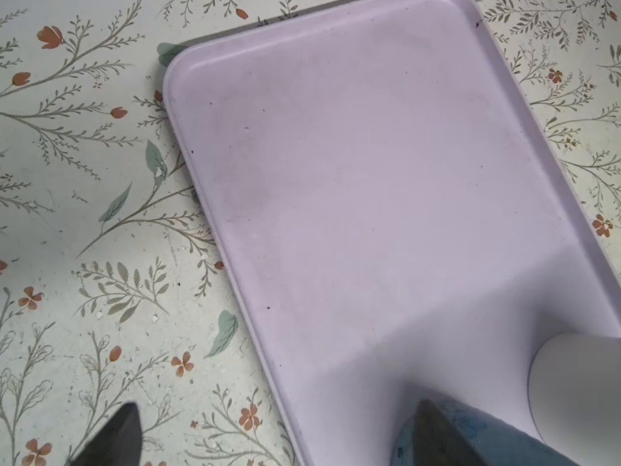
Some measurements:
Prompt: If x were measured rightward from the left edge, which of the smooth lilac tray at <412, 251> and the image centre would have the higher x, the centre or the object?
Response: the object

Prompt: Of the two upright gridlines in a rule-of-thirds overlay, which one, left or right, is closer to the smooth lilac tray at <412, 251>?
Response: right

